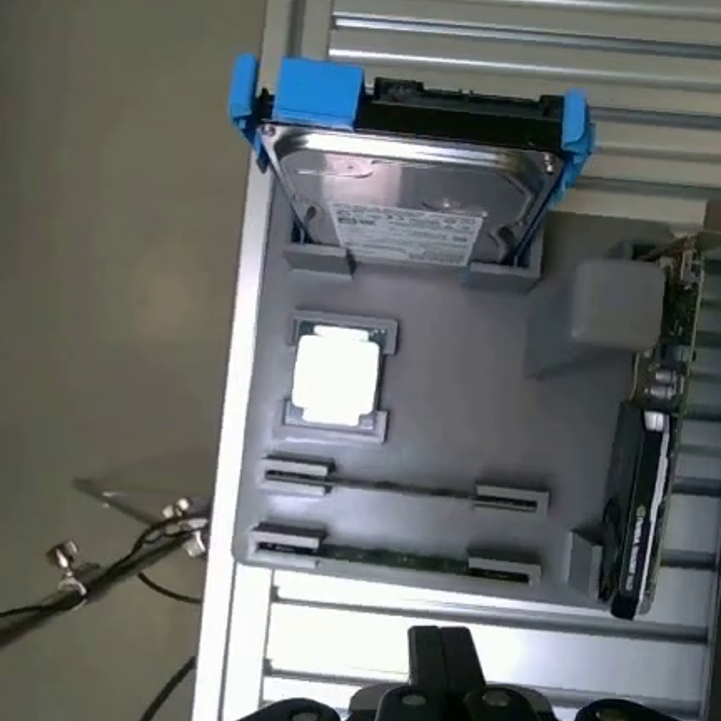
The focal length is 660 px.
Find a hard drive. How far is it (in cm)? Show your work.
Location: (398, 172)
Edge pixels: (257, 151), (566, 189)
Apparent size = √((566 - 257)² + (189 - 151)²) = 311 px
Actual size ≈ 10.8 cm
Depth = focal length × actual size / apparent size = 660 × 10.8 / 311 = 22.9 cm
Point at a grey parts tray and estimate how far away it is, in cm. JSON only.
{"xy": [473, 464], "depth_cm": 34.6}
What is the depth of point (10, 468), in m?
1.241
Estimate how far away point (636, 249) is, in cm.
32.2
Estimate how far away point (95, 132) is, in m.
1.270
